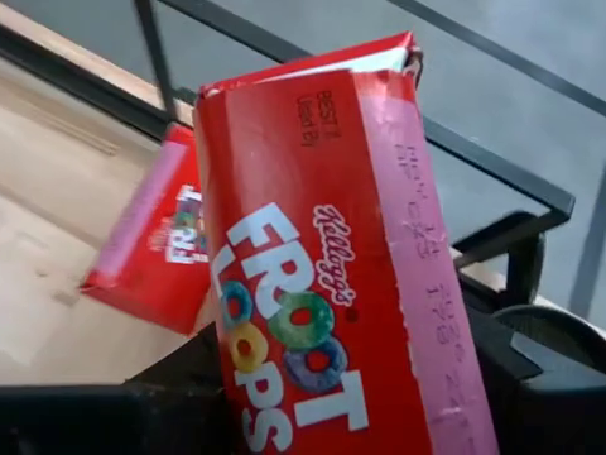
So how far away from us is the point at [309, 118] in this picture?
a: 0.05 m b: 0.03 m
a: 0.05 m
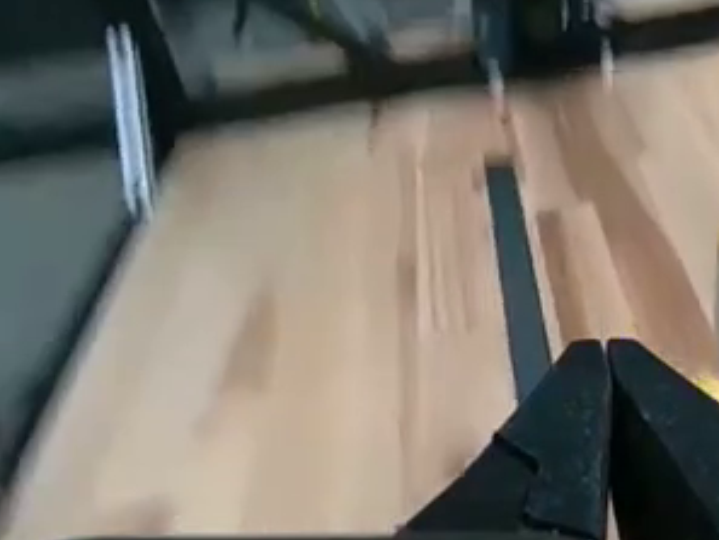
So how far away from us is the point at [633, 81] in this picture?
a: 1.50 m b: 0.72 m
b: 0.72 m
